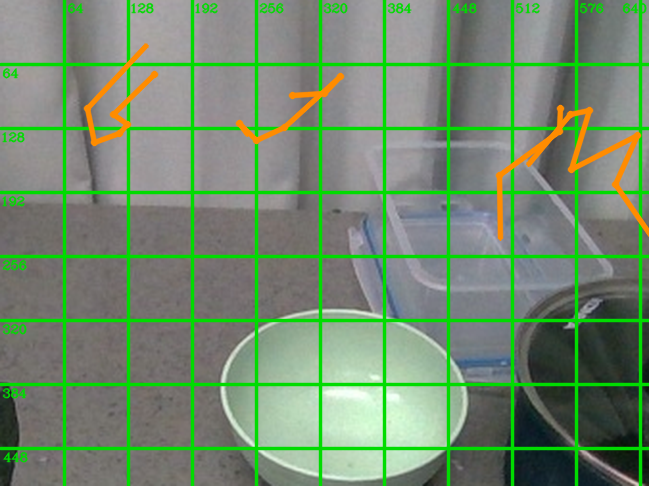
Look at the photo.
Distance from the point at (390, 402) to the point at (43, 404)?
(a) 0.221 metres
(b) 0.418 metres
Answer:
(a) 0.221 metres
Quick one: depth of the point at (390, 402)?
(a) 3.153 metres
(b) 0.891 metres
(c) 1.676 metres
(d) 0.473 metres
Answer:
(d) 0.473 metres
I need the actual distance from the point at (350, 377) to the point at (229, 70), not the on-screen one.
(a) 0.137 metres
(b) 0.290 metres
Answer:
(b) 0.290 metres
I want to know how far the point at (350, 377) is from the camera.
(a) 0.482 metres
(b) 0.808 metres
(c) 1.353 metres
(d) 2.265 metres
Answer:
(a) 0.482 metres
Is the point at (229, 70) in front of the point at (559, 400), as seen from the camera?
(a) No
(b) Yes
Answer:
(a) No
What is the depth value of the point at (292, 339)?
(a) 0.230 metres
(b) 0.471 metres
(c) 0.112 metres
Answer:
(b) 0.471 metres
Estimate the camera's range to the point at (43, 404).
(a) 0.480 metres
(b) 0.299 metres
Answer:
(a) 0.480 metres
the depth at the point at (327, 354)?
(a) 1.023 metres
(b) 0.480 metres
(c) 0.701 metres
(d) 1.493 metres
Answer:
(b) 0.480 metres
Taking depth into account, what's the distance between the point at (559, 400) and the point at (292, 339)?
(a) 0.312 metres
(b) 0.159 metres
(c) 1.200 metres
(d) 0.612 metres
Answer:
(b) 0.159 metres
